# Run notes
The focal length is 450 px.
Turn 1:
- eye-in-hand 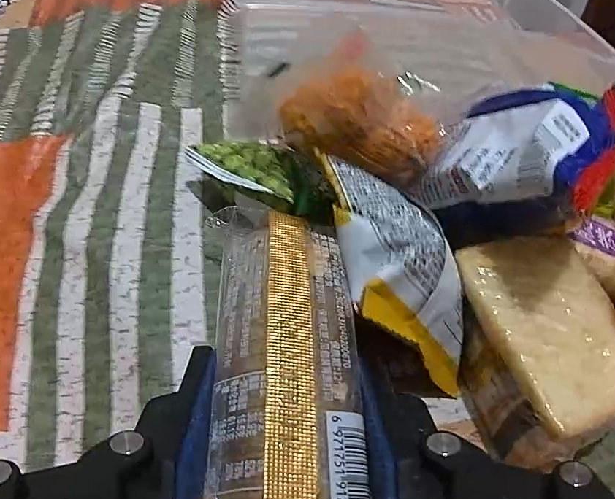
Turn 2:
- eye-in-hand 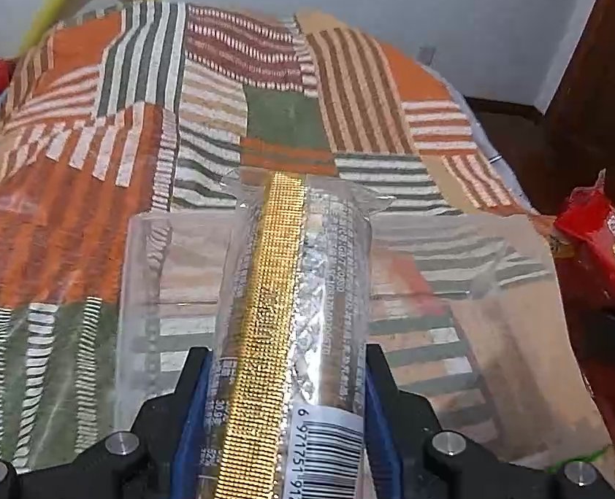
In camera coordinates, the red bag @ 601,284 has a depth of 13.5 cm.
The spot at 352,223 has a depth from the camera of 12.5 cm.
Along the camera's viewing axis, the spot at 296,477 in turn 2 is 8.8 cm out.
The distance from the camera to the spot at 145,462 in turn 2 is 7.2 cm.
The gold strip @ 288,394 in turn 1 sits 9.7 cm from the camera.
